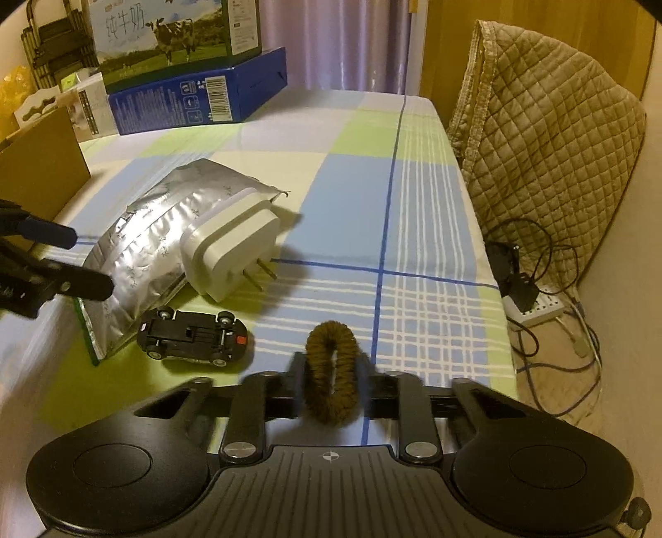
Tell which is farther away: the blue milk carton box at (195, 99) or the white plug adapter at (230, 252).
the blue milk carton box

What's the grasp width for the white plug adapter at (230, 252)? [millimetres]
66 mm

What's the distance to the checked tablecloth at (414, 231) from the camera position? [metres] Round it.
0.24 m

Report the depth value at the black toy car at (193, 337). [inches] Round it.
6 in

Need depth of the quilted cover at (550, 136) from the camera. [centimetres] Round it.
41 cm

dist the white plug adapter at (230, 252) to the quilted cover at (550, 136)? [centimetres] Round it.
58 cm

